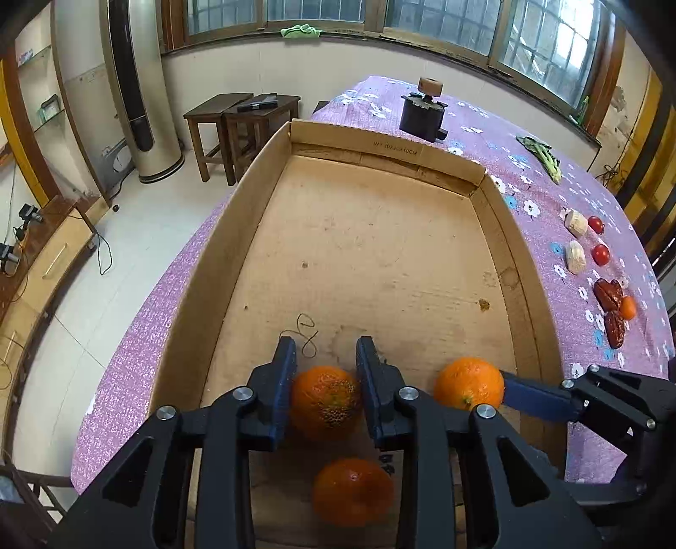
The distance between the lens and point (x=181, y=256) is 17 cm.
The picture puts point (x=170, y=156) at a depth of 142 cm.
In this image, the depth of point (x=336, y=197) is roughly 20 cm.
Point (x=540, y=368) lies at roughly 12 cm from the camera.
